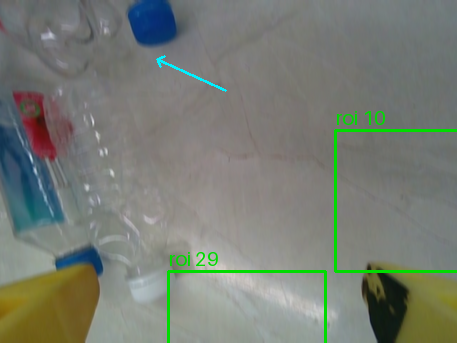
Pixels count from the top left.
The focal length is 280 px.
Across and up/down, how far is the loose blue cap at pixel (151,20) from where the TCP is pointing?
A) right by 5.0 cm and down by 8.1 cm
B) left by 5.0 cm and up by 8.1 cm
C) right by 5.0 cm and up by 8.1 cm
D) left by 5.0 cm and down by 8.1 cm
B

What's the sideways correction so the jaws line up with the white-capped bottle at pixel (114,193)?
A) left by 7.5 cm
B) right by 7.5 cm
A

